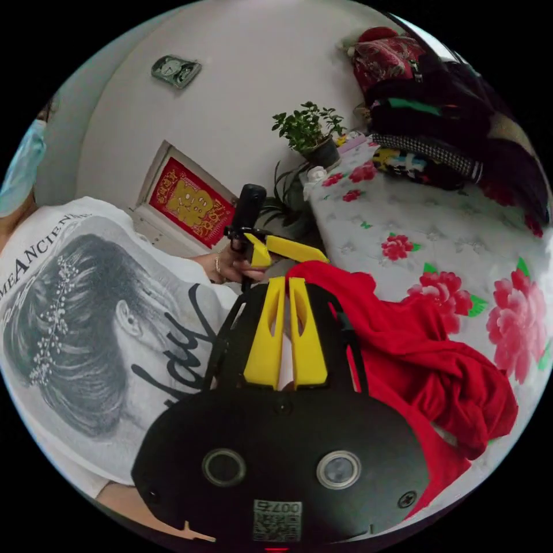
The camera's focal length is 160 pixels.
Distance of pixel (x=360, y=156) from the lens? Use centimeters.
63.1

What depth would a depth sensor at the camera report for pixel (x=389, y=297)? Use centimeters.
26.7

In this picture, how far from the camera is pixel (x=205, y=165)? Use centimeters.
108.1

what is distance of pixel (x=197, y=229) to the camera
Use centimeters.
176.0

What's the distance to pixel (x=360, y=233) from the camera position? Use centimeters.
40.0

